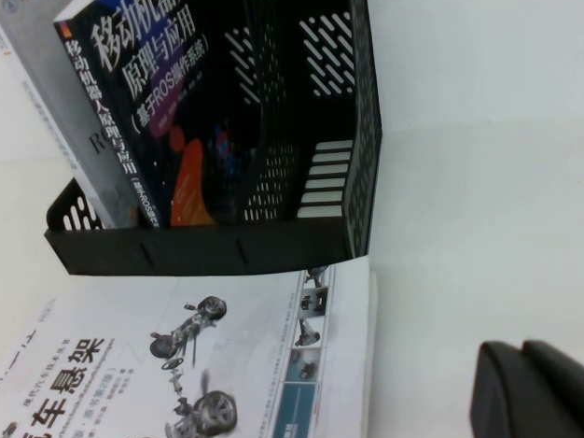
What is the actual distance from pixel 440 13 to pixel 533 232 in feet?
0.782

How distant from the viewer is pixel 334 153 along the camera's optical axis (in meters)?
0.641

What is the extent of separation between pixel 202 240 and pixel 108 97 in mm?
121

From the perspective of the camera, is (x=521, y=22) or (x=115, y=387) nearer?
(x=115, y=387)

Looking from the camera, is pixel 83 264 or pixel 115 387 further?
pixel 83 264

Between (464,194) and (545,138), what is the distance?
0.120m

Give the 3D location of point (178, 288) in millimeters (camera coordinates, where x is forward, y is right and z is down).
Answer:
(452, -91, 55)

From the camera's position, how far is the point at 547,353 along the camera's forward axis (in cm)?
10.8

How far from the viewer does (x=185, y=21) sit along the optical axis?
50.6 cm

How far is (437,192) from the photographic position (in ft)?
1.811

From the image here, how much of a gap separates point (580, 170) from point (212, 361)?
1.270ft

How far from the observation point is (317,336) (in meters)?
0.382

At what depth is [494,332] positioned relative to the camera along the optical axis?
1.363 feet

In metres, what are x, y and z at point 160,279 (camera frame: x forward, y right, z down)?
(0.463, -0.107, 0.050)

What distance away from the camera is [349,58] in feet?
1.970

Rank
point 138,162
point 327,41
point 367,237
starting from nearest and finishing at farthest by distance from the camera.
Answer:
1. point 138,162
2. point 367,237
3. point 327,41

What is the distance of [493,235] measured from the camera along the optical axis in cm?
49.3

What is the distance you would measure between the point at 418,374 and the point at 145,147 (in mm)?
259

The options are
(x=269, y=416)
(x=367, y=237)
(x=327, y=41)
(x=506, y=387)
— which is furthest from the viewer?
(x=327, y=41)

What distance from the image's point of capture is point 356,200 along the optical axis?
1.501 ft

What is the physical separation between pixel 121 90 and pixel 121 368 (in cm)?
19.5

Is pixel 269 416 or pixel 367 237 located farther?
pixel 367 237

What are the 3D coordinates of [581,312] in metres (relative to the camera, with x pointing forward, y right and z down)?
(0.415, 0.211, 0.068)
